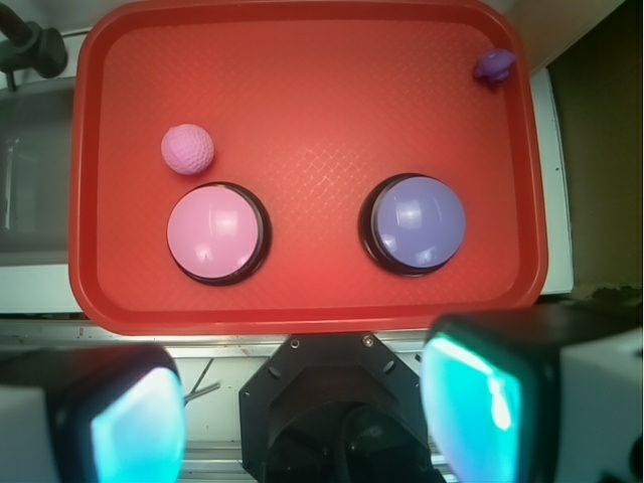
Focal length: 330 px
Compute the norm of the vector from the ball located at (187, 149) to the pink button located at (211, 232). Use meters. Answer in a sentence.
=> The ball and the pink button are 0.070 metres apart.
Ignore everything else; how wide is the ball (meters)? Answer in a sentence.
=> The ball is roughly 0.041 metres across.
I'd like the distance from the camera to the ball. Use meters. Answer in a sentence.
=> Along the camera's viewing axis, the ball is 0.257 metres out.
